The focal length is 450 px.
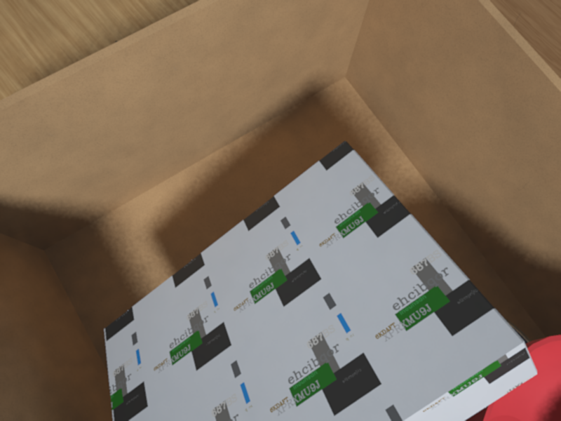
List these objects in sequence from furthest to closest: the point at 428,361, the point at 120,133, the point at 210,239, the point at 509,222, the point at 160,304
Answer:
1. the point at 210,239
2. the point at 509,222
3. the point at 120,133
4. the point at 160,304
5. the point at 428,361

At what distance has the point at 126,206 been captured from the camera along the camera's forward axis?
48.0cm

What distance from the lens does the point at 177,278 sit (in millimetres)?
310

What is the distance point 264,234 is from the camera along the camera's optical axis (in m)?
0.288

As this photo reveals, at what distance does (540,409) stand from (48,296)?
409 mm

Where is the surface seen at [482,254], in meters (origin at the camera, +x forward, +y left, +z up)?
(0.480, -0.217, -0.047)

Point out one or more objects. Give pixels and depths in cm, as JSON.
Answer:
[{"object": "box", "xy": [316, 318], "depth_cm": 23.7}]

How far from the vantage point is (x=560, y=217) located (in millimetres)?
348

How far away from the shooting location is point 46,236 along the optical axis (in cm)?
44.3

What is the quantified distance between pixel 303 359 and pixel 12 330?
0.711ft

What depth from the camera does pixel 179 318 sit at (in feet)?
0.949

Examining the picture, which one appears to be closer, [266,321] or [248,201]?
[266,321]

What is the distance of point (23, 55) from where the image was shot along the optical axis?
20.84 inches

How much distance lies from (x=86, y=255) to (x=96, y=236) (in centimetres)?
2.2

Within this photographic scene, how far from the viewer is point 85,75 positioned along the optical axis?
28.6 cm

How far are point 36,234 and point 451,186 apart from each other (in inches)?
16.30

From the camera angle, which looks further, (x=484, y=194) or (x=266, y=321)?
(x=484, y=194)

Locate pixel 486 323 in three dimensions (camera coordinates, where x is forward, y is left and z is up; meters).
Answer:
(0.192, -0.089, -0.049)
